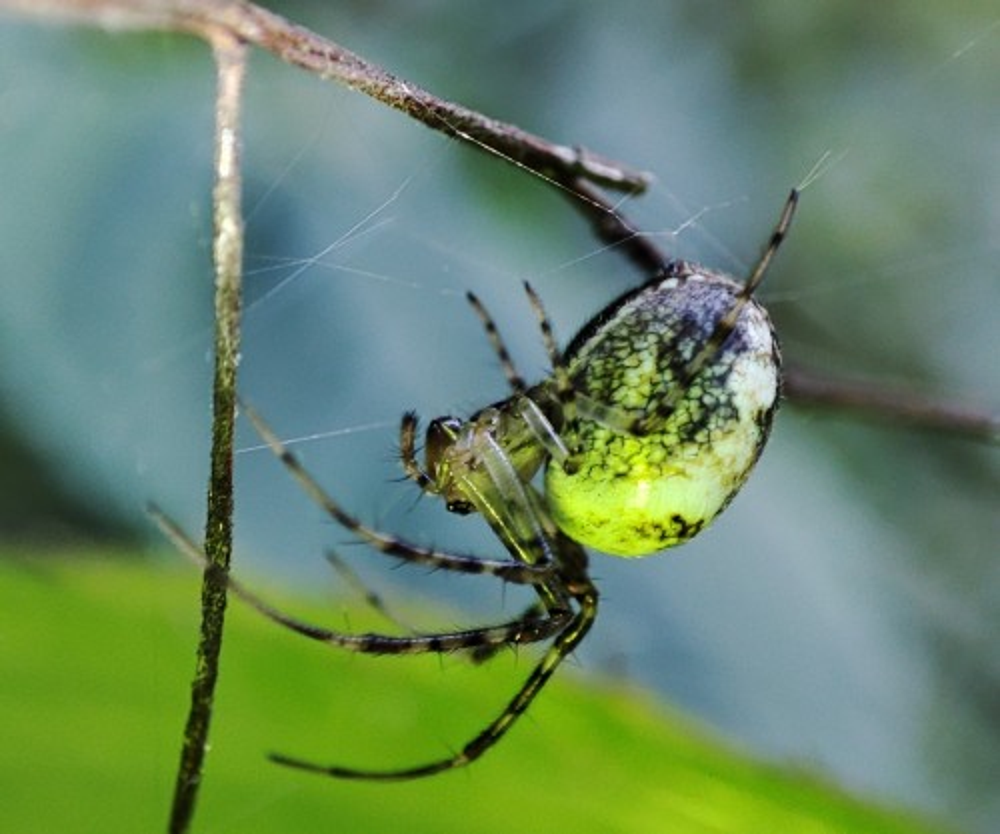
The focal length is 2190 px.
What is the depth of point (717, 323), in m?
0.054
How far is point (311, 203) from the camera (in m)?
0.078
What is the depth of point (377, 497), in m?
0.078
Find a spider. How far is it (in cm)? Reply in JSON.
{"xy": [599, 467], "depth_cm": 5.5}
